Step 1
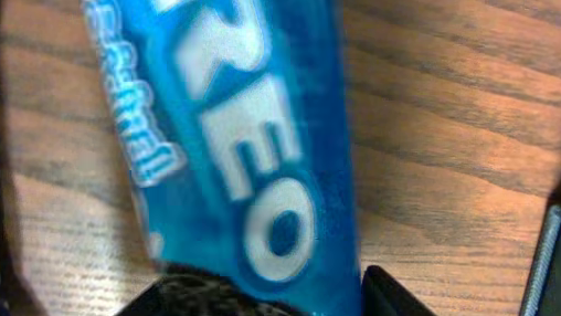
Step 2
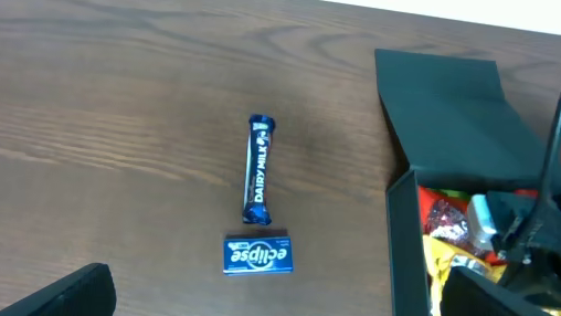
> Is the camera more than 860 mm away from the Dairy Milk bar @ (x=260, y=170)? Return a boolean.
False
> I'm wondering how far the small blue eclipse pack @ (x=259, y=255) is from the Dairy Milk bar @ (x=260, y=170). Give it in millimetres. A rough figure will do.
100
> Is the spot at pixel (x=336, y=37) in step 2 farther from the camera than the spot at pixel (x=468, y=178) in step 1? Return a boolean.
True
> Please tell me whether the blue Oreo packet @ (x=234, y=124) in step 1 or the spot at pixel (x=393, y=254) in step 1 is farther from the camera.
spot at pixel (x=393, y=254) in step 1
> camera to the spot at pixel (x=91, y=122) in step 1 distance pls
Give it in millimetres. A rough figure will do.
90
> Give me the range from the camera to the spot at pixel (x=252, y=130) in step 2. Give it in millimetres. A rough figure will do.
466
